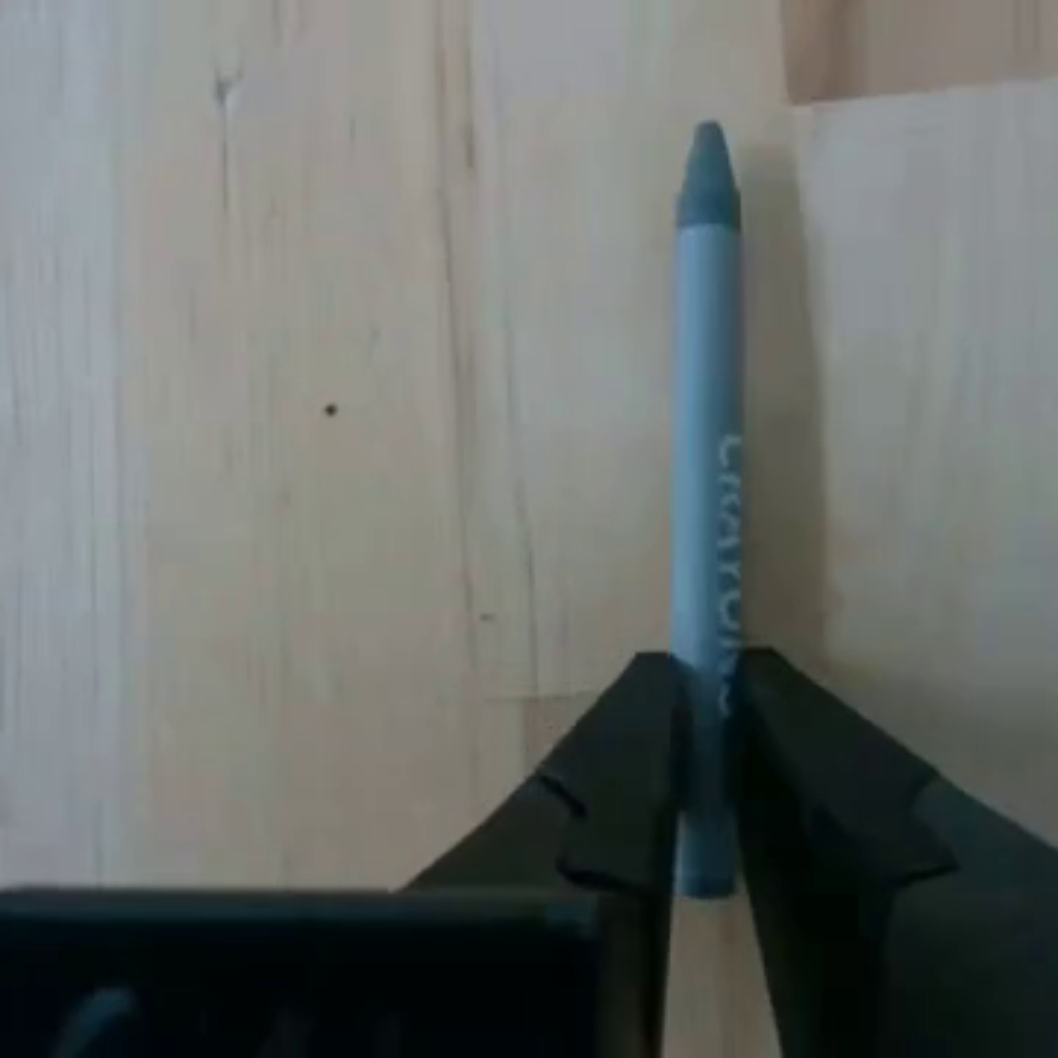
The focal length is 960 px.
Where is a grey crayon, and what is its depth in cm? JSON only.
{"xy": [706, 442], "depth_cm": 9.4}
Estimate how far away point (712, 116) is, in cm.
10.0
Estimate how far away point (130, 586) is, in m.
0.10
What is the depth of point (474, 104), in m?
0.10
